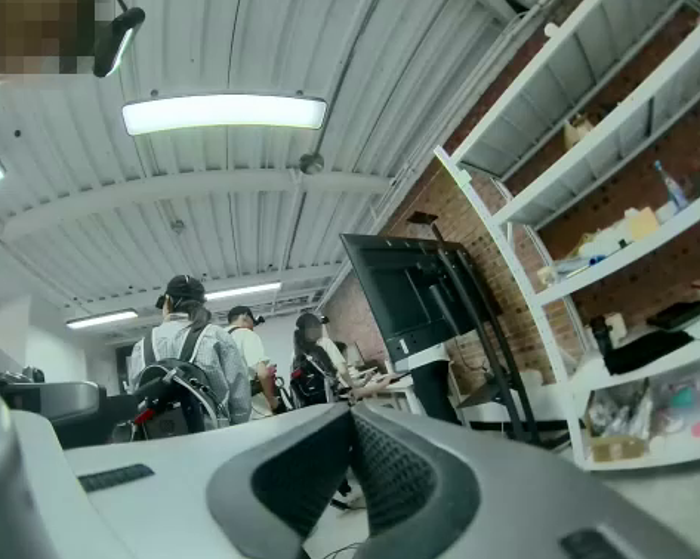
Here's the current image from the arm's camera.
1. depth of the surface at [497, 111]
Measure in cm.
82.7 centimetres.
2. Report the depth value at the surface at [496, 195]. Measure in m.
1.498 metres.
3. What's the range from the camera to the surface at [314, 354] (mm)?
1486 millimetres.
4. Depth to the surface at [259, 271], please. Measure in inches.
138.3 inches.
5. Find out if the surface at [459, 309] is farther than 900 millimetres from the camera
Yes.
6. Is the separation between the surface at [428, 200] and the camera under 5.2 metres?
Yes.
